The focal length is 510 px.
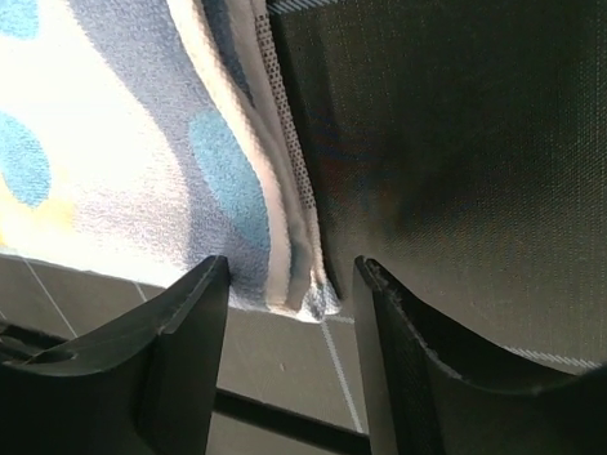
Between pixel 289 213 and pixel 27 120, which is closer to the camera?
pixel 289 213

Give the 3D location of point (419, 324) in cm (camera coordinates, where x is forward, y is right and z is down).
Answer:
(9.8, 2.2, 1.8)

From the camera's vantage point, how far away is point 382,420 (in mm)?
112

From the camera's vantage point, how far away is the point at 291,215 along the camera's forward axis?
0.144m

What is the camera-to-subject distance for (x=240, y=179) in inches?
5.47

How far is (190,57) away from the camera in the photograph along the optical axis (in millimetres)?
116

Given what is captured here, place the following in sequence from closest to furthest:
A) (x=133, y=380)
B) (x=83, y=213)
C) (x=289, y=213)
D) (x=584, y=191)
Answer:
(x=133, y=380), (x=584, y=191), (x=289, y=213), (x=83, y=213)

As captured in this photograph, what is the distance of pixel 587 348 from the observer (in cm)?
13.9

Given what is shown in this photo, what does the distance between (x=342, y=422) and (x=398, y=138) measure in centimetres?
14.7

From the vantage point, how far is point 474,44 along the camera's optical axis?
0.352 ft

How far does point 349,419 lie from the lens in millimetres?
223

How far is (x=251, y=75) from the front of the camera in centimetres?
12.6

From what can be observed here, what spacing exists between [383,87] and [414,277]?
2.39 inches

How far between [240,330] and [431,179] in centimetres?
12.7

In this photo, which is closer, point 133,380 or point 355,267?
point 133,380

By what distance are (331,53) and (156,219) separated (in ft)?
0.277

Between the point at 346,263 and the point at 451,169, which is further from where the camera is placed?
the point at 346,263

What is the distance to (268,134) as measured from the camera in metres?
0.131

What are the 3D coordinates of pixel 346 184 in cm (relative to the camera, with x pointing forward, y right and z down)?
(14.8, 1.2, -1.2)

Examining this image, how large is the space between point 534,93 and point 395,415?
73 mm

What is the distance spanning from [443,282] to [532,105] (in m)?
0.061

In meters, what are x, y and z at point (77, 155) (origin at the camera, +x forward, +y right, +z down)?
(0.176, -0.080, -0.026)

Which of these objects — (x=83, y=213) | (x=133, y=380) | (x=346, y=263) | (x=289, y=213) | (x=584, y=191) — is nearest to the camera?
(x=133, y=380)
